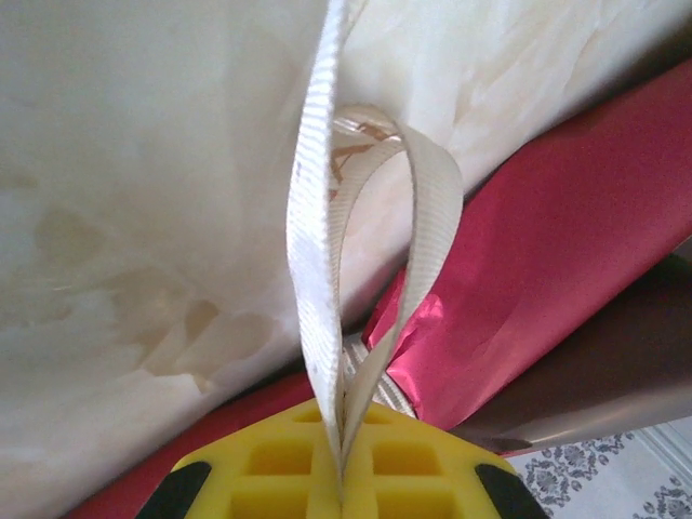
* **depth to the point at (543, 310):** 11.6 centimeters
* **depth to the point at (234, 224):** 7.2 centimeters
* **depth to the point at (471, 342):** 11.7 centimeters
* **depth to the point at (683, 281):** 12.7 centimeters
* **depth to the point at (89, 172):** 4.9 centimeters
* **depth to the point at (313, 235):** 6.5 centimeters
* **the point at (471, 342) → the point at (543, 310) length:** 2.1 centimeters
